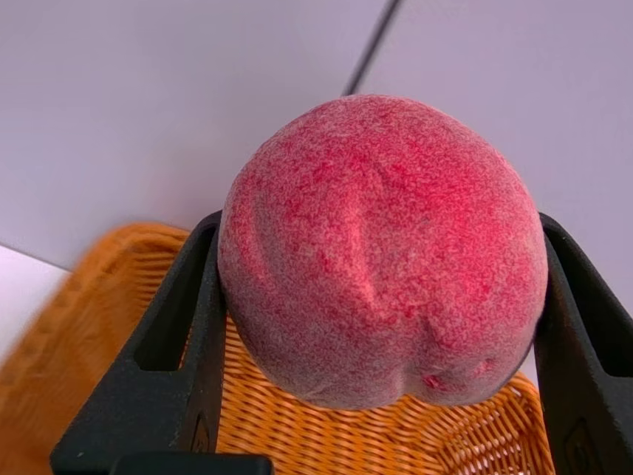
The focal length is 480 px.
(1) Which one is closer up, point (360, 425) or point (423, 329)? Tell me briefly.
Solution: Pretty sure it's point (423, 329).
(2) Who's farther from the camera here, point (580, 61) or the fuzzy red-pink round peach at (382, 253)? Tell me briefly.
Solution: The farther one is point (580, 61).
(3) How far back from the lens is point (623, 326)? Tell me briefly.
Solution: I'd estimate 0.085 metres.
